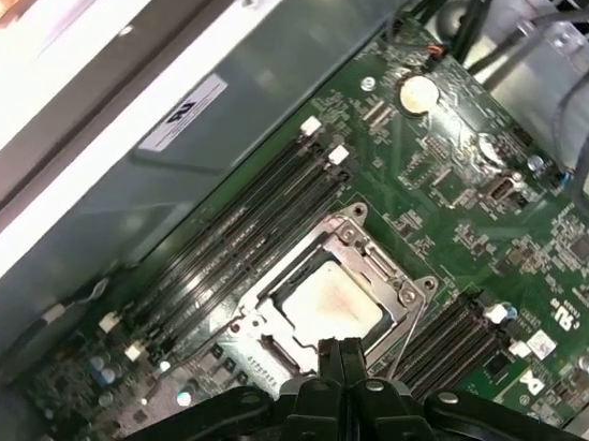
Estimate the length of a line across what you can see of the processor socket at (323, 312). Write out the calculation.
Actual size ≈ 8.4 cm
Endpoints: (273, 360), (386, 254)
Size in pixels = √((386 - 273)² + (360 - 254)²) = 155 px
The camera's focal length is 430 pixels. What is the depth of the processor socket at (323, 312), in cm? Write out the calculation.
Distance = focal length × actual size / size in pixels = 430 × 8.4 / 155 = 23.3 cm
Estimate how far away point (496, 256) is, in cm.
23.2
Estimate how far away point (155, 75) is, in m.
0.085
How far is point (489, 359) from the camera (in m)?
0.223
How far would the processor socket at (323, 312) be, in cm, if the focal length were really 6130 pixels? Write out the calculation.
Distance = focal length × actual size / size in pixels = 6130 × 8.4 / 155 = 332.2 cm
